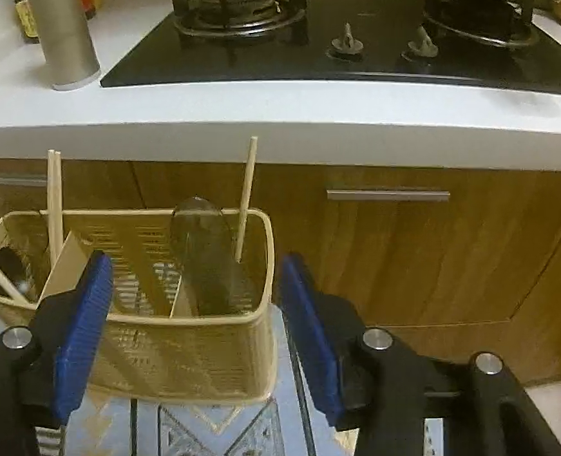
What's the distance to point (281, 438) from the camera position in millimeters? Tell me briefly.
273 millimetres, roughly.
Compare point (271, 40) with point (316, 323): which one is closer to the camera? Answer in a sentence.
The closer one is point (316, 323).
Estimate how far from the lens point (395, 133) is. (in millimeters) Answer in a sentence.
The camera is 369 millimetres from point (395, 133).
